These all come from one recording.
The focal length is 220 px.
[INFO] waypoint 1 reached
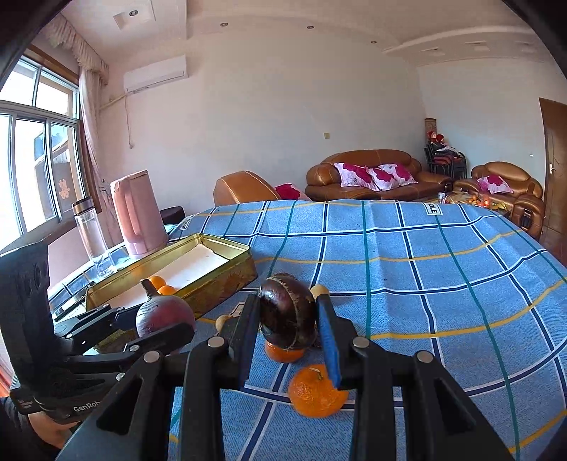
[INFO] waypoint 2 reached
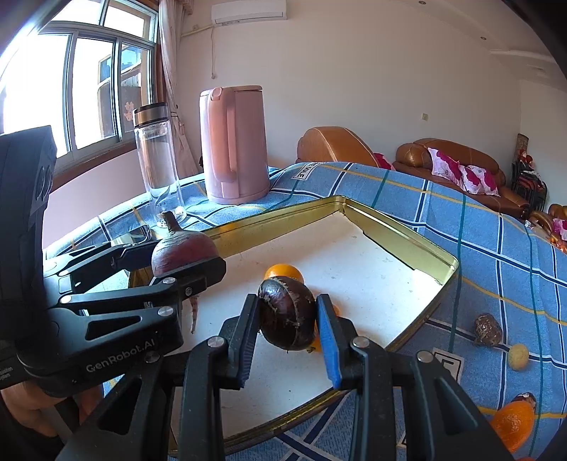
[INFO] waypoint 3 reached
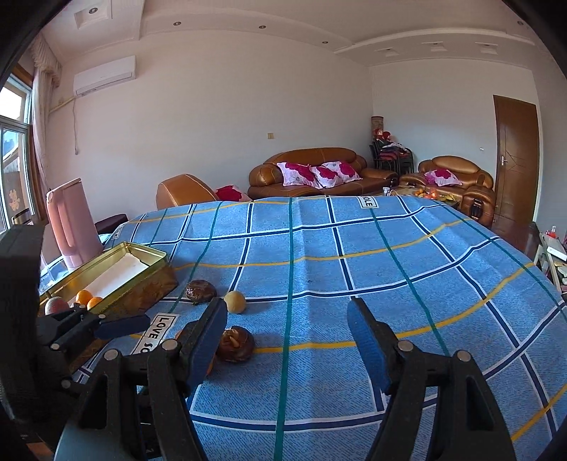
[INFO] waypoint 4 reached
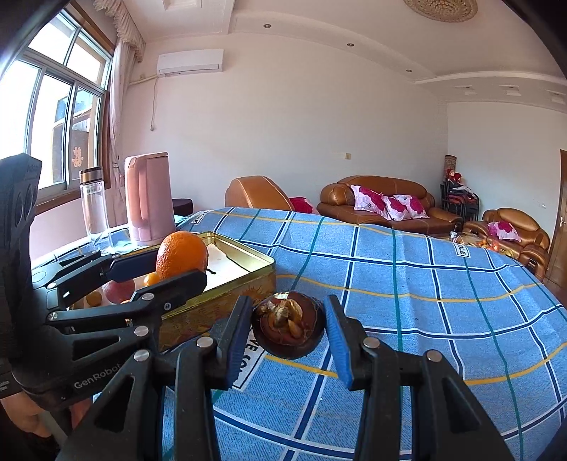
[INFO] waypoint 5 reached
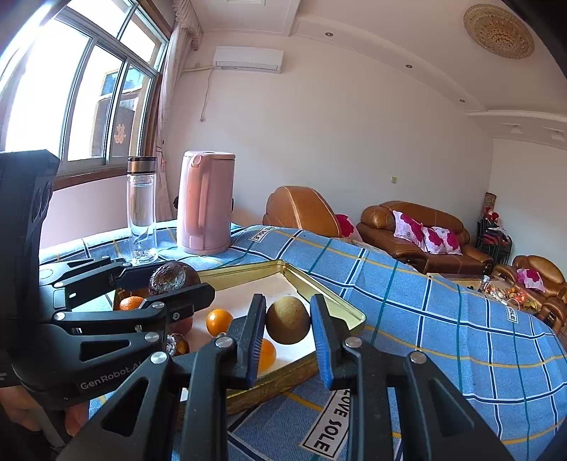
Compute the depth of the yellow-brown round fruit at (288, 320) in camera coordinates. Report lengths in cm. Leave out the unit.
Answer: 11
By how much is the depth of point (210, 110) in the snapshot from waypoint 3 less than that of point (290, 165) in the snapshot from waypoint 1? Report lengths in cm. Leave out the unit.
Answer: 51
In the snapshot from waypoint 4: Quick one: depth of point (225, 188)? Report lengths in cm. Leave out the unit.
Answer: 246
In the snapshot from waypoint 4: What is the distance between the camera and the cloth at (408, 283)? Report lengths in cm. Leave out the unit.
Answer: 31
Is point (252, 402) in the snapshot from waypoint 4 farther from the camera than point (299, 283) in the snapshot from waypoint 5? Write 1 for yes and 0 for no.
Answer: 0
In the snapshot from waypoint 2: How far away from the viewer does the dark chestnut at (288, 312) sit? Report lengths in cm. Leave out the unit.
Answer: 11
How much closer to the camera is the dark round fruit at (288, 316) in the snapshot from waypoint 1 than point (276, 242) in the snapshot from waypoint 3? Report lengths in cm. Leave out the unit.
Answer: 27
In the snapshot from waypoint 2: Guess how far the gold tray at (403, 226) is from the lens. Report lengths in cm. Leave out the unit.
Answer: 22
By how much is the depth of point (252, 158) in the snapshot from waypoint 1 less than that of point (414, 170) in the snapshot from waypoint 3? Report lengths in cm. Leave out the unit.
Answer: 89
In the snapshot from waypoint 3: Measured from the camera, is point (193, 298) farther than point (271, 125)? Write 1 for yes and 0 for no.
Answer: 0
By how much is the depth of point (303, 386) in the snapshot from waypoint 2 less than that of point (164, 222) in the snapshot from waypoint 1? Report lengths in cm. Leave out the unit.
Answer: 172
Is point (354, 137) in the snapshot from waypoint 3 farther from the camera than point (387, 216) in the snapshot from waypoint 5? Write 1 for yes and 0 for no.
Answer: 1
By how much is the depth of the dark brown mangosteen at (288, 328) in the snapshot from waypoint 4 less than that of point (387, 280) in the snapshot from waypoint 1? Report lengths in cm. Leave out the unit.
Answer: 18
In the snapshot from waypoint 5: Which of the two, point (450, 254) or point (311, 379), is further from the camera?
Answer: point (450, 254)
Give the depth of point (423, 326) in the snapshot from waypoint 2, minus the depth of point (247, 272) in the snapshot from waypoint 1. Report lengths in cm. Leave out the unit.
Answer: -16
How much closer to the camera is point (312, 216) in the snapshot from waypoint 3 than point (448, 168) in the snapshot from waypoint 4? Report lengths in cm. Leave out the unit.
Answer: 268
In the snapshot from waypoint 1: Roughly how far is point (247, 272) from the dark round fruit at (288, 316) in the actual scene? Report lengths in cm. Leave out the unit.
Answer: 23
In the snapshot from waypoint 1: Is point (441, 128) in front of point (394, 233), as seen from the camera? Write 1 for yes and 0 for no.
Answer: 0
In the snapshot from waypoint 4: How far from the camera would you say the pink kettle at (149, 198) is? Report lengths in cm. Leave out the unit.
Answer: 44
